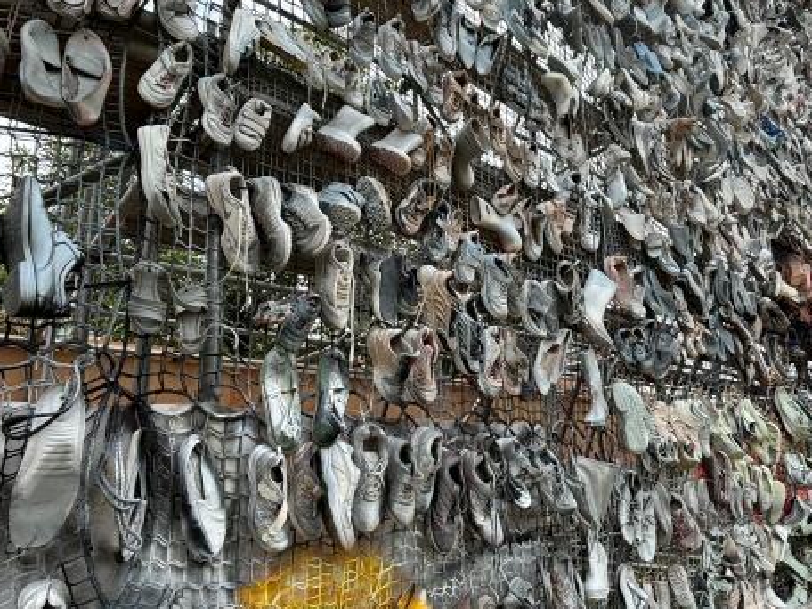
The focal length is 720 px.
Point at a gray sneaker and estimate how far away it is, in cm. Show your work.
Pixel: (36, 257)
Endpoints: (25, 177), (43, 316)
Span in the image = √((43 − 25)² + (316 − 177)²) = 140 px
Actual span ≈ 23.0 cm
Depth = focal length × actual span ÷ span in the image = 720 × 23.0 ÷ 140 = 118.3 cm
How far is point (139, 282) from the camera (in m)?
1.36
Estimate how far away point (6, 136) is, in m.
1.34
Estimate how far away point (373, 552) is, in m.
1.68
